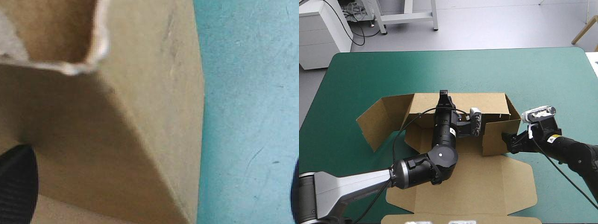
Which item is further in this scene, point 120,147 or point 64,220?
point 64,220

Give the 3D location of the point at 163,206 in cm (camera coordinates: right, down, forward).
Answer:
(0.7, 4.3, 17.5)

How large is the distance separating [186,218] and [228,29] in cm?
16.5

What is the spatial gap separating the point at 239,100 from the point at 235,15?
75 millimetres

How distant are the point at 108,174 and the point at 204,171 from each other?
130mm

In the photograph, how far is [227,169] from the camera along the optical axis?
0.847 feet

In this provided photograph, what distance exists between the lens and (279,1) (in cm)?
29.5

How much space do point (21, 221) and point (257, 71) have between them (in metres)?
0.212

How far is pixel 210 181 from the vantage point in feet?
0.846

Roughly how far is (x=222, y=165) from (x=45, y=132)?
0.556 ft

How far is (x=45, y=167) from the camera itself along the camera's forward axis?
0.163 m

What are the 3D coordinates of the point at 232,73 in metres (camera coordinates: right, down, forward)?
(0.064, -0.030, 0.281)

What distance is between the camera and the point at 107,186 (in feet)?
0.547

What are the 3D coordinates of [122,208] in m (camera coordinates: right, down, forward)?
(-0.015, 0.054, 0.213)

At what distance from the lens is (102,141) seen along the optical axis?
0.108m

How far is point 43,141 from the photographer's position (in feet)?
0.407

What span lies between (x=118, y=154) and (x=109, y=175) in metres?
0.032

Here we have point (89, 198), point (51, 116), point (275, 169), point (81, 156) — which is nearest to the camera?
point (51, 116)

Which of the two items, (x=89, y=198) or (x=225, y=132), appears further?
(x=225, y=132)

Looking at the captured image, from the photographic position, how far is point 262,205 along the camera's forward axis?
9.69 inches

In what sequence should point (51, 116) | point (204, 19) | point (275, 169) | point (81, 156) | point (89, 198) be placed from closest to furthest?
1. point (51, 116)
2. point (81, 156)
3. point (89, 198)
4. point (275, 169)
5. point (204, 19)

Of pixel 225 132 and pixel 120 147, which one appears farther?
pixel 225 132

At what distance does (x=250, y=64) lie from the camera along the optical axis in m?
0.281
